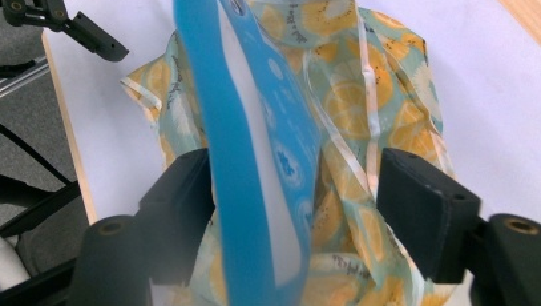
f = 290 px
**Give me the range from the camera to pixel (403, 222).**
about 8.5 centimeters

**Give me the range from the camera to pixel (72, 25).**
about 20.7 centimeters

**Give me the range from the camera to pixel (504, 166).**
about 27.4 centimeters

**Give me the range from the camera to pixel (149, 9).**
about 37.3 centimeters

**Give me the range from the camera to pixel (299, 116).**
about 13.5 centimeters

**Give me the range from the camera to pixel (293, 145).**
about 11.2 centimeters

